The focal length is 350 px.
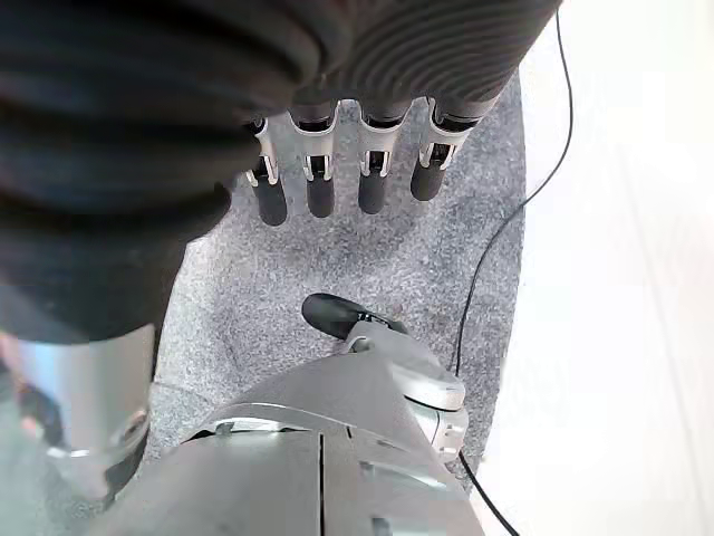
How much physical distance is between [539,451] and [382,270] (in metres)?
0.395

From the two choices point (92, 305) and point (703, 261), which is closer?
point (92, 305)

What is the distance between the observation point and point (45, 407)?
0.253 feet

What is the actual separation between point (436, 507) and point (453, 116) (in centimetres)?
12.6

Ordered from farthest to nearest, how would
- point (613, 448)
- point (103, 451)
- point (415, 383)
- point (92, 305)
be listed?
point (613, 448), point (415, 383), point (103, 451), point (92, 305)

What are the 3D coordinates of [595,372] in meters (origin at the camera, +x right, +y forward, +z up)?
(0.423, 0.585, -0.145)

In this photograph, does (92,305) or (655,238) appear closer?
(92,305)

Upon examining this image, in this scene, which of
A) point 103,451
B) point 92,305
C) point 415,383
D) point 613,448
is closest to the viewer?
point 92,305

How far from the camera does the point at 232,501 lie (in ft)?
0.327

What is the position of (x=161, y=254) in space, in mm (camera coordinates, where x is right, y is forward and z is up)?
(-32, 64, 5)

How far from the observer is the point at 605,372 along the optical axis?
583 mm

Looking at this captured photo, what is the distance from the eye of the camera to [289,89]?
62 mm

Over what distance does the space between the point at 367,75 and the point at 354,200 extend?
0.633 meters

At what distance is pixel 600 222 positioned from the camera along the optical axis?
0.640 meters

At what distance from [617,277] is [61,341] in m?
0.774

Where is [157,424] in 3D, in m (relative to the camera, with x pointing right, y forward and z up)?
(-0.327, 0.640, -0.253)

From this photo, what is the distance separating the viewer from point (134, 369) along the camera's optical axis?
0.270ft

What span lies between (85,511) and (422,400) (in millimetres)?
681

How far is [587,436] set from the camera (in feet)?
1.853

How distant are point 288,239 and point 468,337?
1.242 feet

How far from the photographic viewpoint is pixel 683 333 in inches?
23.32

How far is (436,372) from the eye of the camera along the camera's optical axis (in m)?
0.297

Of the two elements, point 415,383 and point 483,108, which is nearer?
point 483,108
